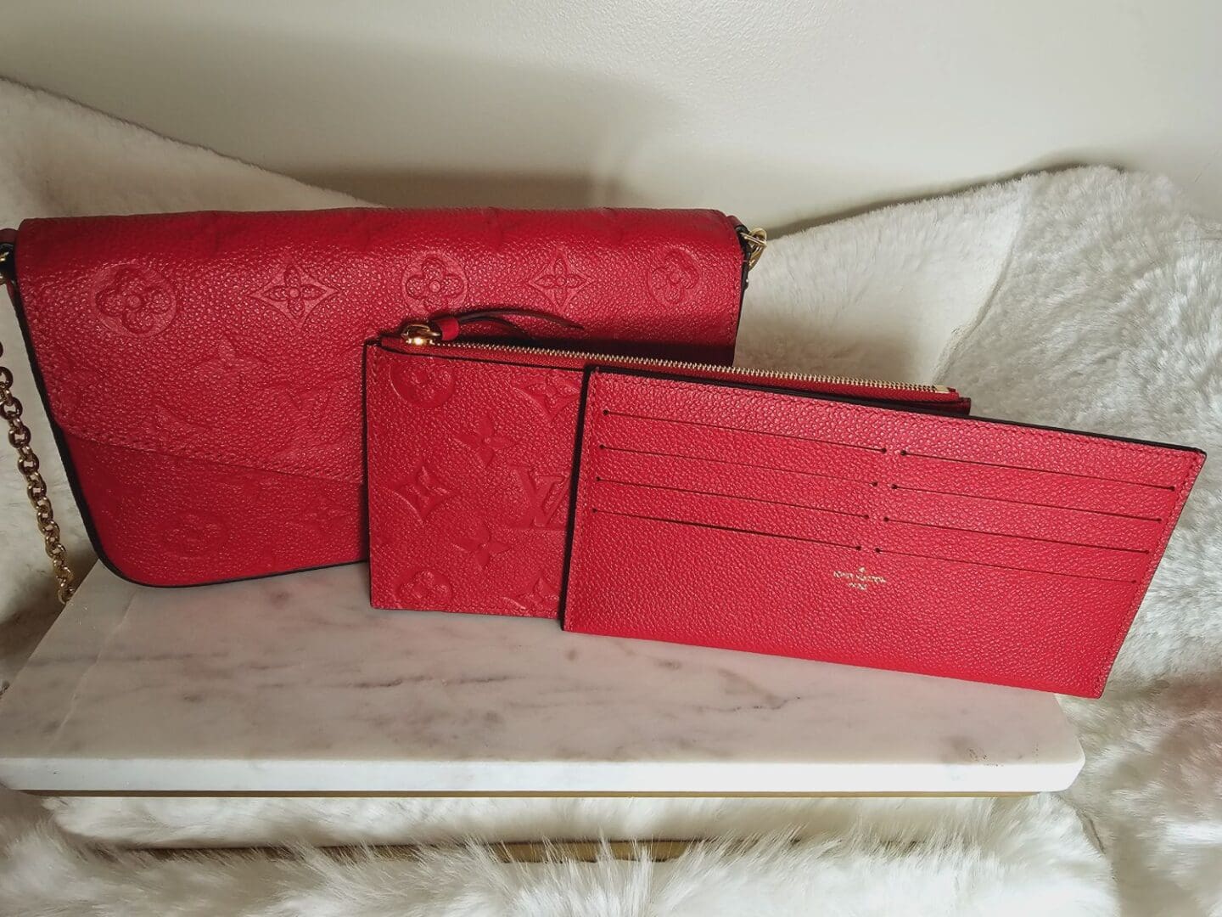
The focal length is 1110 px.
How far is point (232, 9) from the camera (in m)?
0.42
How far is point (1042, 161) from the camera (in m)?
0.48
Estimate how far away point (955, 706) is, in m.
0.38
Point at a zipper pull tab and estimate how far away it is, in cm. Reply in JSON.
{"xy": [467, 318], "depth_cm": 36.0}
